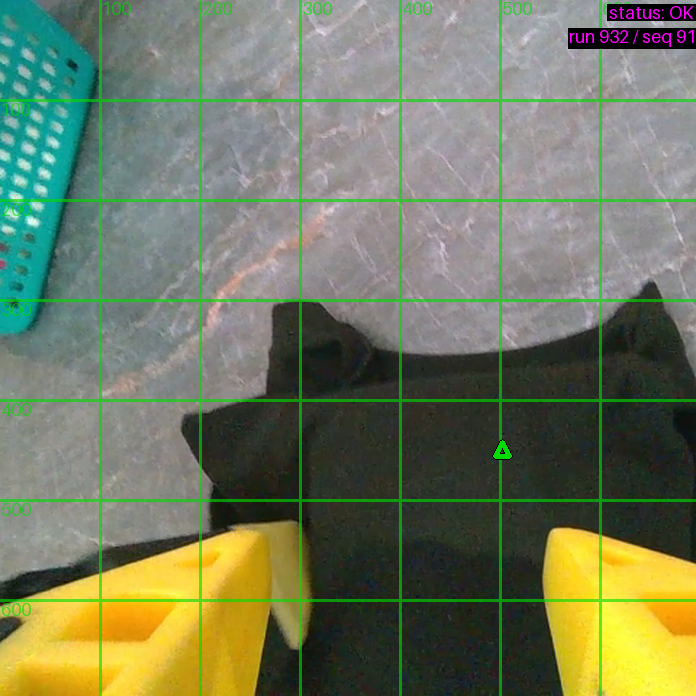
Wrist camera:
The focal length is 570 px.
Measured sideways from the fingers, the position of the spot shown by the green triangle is three centimetres right.
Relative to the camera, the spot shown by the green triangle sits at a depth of sixteen centimetres.
